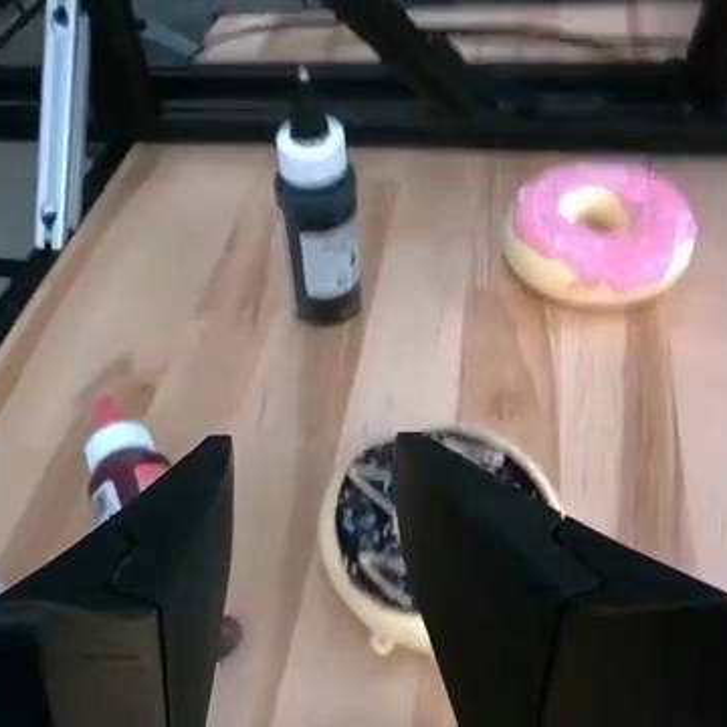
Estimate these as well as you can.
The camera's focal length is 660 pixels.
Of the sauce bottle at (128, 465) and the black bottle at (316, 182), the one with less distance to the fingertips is the sauce bottle.
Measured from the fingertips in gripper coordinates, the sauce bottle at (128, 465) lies 6.2 cm to the left, 6.6 cm down and 11.7 cm forward.
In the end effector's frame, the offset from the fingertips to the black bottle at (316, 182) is 0.8 cm to the right, 3.0 cm up and 17.0 cm forward.
